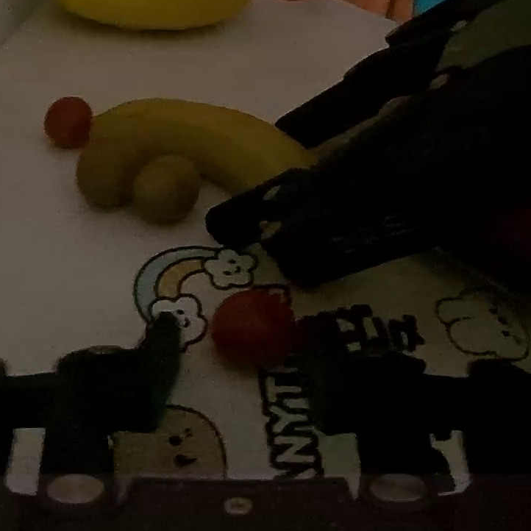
Query: Which of the small red tomato @ <252, 328> or the banana could a straight wire from the camera reach only using the longer length?
a: the banana
b: the small red tomato
Result: a
Query: In OpenGL-style texture coordinates with v = 0 at the bottom of the image, which has the greater v, the small red tomato @ <252, 328> or the banana?
a: the banana
b: the small red tomato
Result: a
